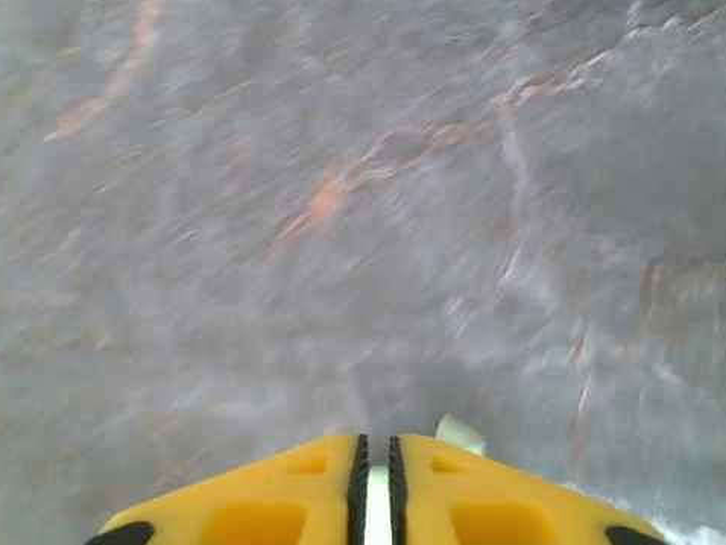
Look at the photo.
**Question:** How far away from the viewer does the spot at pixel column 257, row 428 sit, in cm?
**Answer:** around 21.4 cm

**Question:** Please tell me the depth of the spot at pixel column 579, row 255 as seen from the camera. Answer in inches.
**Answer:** around 5.2 in

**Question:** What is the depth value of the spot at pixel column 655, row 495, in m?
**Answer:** around 0.129 m

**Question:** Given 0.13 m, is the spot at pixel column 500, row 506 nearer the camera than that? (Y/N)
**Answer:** Y

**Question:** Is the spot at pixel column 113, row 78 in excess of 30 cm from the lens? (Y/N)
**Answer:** N

